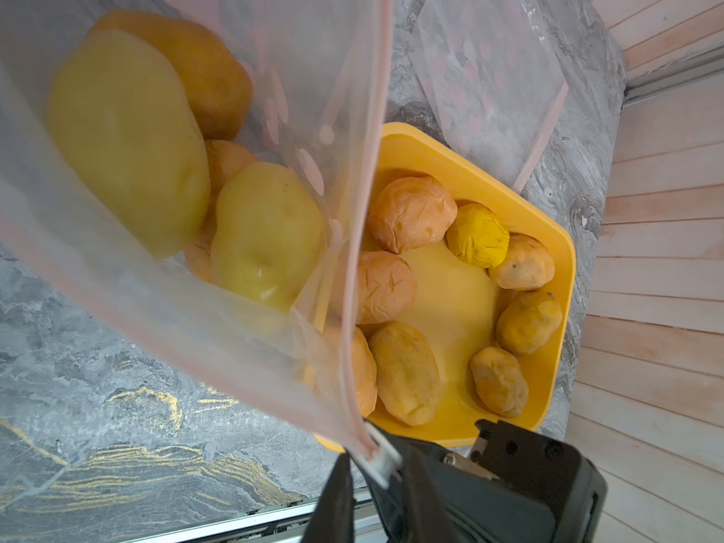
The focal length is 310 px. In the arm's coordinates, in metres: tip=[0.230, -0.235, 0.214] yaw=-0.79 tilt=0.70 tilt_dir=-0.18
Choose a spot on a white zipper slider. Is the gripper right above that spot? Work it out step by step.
White zipper slider: at (382, 454)
Going straight down, the gripper lands at: (371, 455)
Error right in the picture ≈ 0.005 m
Error up in the picture ≈ -0.001 m
Picture right, in the arm's axes = (cos(yaw), sin(yaw)) = (cos(-0.79), sin(-0.79)) = (0.704, -0.710)
Picture up, in the arm's axes = (-sin(yaw), cos(yaw)) = (0.710, 0.704)
Move = error right × picture right + error up × picture up = 0.005 × (0.704, -0.710) + (-0.001) × (0.710, 0.704) = (0.003, -0.004) m
Target = tip + move = (0.230, -0.235) + (0.003, -0.004) = (0.233, -0.239) m
Length of the move = √(0.003² + (-0.004)²) = 0.005 m
Lined up (within 0.02 m)? 0.005 < 0.02, so yes
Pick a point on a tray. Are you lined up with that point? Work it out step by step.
Tray: at (563, 298)
Going straight down, the gripper lands at: (371, 455)
Error right in the picture ≈ 0.375 m
Error up in the picture ≈ 0.004 m
Picture right, in the arm's axes = (cos(yaw), sin(yaw)) = (cos(-0.79), sin(-0.79)) = (0.704, -0.710)
Picture up, in the arm's axes = (-sin(yaw), cos(yaw)) = (0.710, 0.704)
Move = error right × picture right + error up × picture up = 0.375 × (0.704, -0.710) + 0.004 × (0.710, 0.704) = (0.267, -0.263) m
Target = tip + move = (0.230, -0.235) + (0.267, -0.263) = (0.497, -0.498) m
Length of the move = √(0.267² + (-0.263)²) = 0.375 m
Lined up (within 0.02 m)? 0.375 ≥ 0.02, so no
